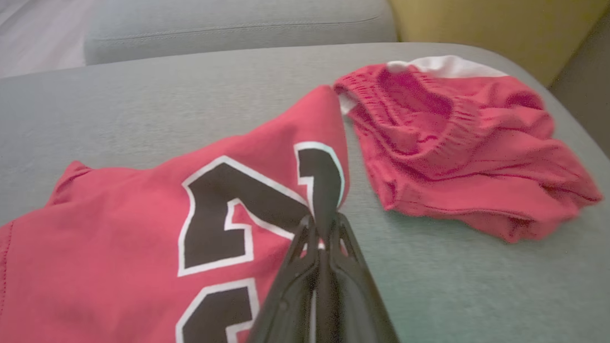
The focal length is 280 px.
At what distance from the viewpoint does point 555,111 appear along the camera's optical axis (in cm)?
28.2

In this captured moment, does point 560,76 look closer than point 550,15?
No

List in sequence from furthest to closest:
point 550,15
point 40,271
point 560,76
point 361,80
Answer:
point 560,76, point 550,15, point 361,80, point 40,271

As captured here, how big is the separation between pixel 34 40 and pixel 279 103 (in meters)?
1.583

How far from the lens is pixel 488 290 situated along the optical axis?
153mm

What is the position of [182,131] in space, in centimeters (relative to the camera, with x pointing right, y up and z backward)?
(-10.0, 3.2, -23.5)

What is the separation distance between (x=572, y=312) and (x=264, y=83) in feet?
0.980

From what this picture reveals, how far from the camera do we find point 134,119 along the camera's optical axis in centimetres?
24.9

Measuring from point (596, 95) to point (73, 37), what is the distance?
1739 mm

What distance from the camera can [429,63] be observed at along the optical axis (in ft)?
0.737

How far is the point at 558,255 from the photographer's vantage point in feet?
0.548

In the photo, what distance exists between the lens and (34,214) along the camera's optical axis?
158 millimetres

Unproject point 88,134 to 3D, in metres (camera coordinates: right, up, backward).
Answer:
(-0.180, 0.031, -0.238)

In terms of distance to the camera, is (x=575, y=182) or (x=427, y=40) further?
(x=427, y=40)

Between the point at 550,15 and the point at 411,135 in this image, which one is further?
the point at 550,15

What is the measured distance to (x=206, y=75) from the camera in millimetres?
298

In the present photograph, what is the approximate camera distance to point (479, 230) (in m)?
0.173

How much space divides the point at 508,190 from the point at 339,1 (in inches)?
17.30

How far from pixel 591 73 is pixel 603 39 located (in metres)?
0.057

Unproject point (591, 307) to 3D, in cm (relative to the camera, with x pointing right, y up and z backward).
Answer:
(17.7, -8.3, -14.5)

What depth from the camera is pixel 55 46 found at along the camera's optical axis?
118.1cm

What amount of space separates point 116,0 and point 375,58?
1.567ft

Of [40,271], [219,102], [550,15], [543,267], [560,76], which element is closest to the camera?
[40,271]
